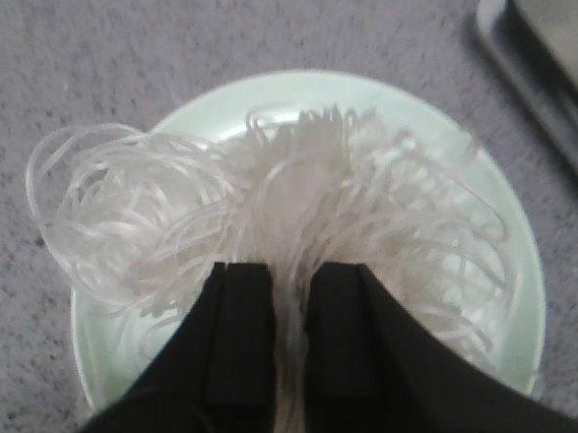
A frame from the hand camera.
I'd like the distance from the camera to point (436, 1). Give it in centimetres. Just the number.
26.1
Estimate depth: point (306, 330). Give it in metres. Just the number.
0.102
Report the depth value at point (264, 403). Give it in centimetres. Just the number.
7.4
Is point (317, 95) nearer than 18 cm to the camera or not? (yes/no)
no
